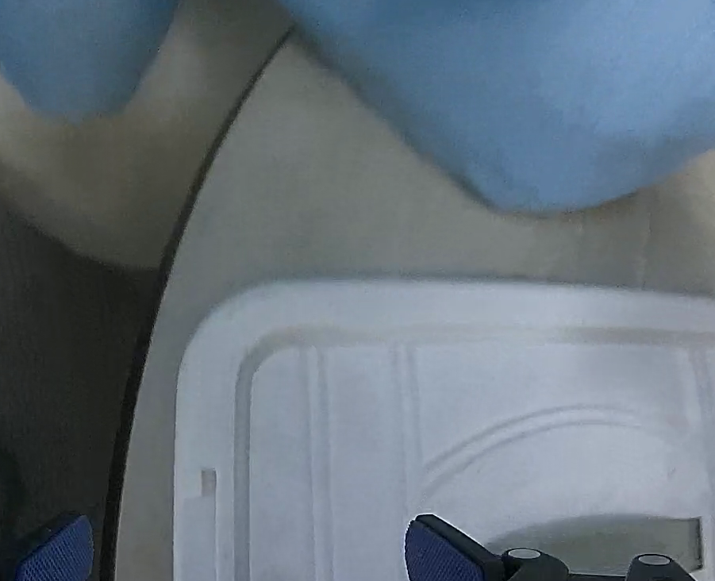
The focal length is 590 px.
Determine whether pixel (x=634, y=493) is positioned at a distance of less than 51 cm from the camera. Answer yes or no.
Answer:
yes
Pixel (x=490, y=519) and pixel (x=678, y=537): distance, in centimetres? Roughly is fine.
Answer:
11 cm
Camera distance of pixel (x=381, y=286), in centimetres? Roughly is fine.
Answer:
26 cm
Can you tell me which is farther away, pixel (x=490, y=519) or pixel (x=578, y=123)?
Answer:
pixel (x=578, y=123)
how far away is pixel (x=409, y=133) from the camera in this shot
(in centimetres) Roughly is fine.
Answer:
29 cm
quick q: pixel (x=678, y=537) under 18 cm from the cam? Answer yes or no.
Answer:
no
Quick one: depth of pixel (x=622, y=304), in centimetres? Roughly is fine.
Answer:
28 cm
